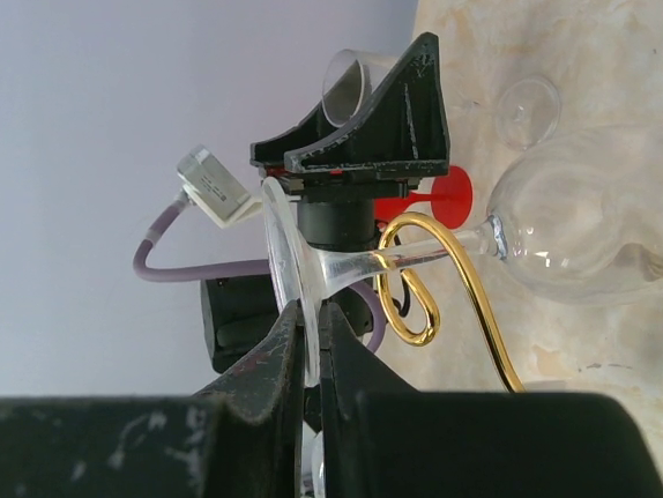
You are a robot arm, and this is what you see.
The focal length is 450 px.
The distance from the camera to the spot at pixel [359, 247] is 12.4 inches.
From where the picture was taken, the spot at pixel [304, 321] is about 4.7 inches away.
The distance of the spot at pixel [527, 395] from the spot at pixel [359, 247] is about 11.1 inches.
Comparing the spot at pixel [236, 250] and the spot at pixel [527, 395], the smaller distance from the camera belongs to the spot at pixel [527, 395].
